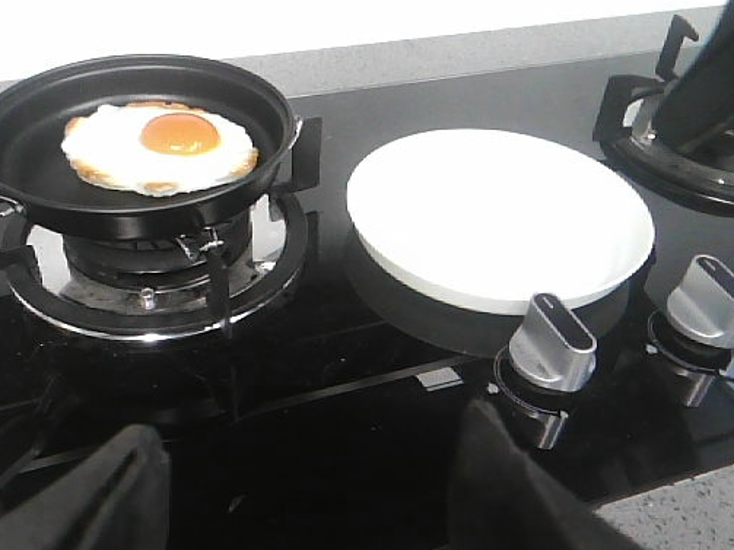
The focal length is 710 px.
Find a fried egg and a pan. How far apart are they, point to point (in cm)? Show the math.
Fried egg: at (156, 149), depth ≈ 38.3 cm
Pan: at (21, 174), depth ≈ 37.7 cm
Offset across the image ≈ 7.1 cm
Depth offset = 38.3 - 37.7 = 0.6 cm
Total distance = √(offset across the image² + depth offset²) = √(7.1² + 0.6²) = 7.1 cm
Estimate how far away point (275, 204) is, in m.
0.459
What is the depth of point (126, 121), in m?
0.403
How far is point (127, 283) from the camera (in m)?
0.390
